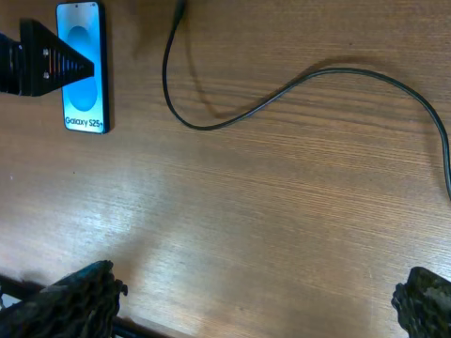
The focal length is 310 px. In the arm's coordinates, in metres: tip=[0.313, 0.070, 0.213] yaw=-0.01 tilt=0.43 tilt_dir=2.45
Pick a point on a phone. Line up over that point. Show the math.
Phone: at (80, 15)
Where the gripper would land: (339, 168)
Error right in the image ≈ -0.319 m
Error up in the image ≈ 0.174 m
Image right, in the arm's axes = (cos(yaw), sin(yaw)) = (cos(-0.01), sin(-0.01)) = (1.000, -0.010)
Image up, in the arm's axes = (-sin(yaw), cos(yaw)) = (0.010, 1.000)
Move = error right × image right + error up × image up = -0.319 × (1.000, -0.010) + 0.174 × (0.010, 1.000) = (-0.317, 0.177) m
Goal = tip + move = (0.313, 0.070) + (-0.317, 0.177) = (-0.004, 0.247) m
Length of the move = √((-0.317)² + 0.177²) = 0.363 m
Lined up before the move (within 0.02 m)? 0.363 ≥ 0.02, so no
